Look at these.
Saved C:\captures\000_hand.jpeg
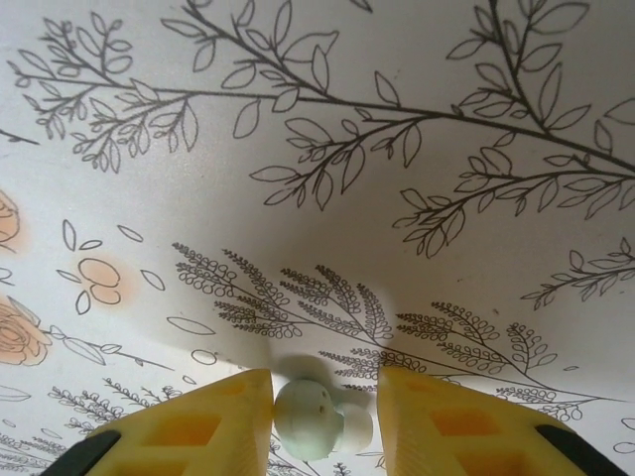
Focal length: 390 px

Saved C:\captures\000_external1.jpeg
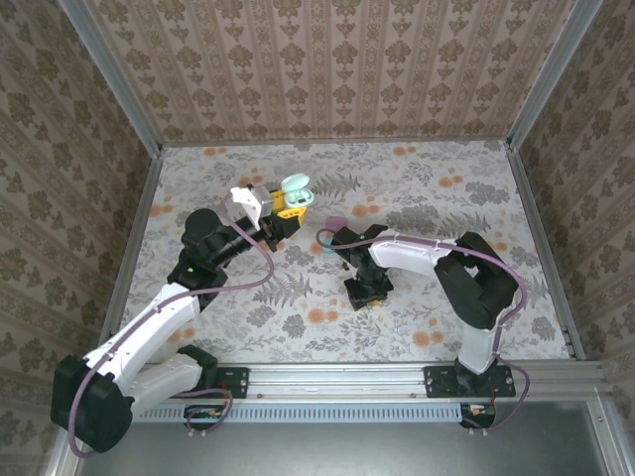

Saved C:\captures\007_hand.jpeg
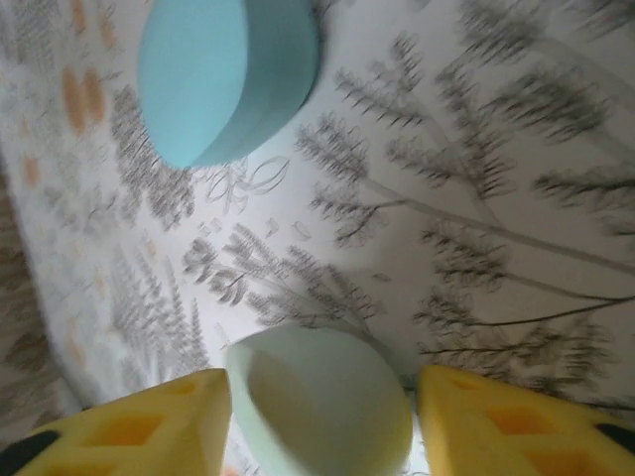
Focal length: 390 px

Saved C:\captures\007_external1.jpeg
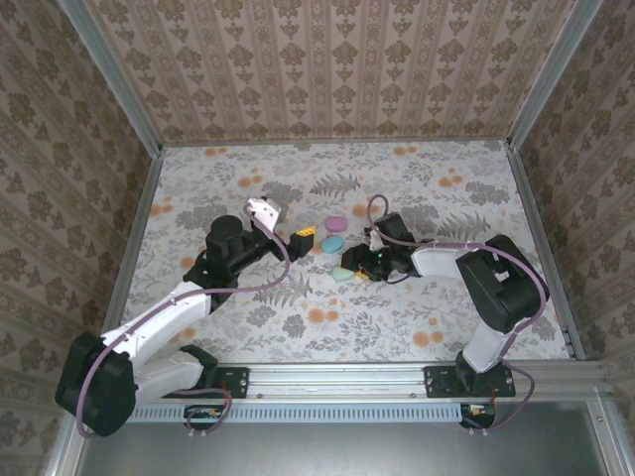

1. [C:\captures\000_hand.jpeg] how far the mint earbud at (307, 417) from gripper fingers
0.8cm
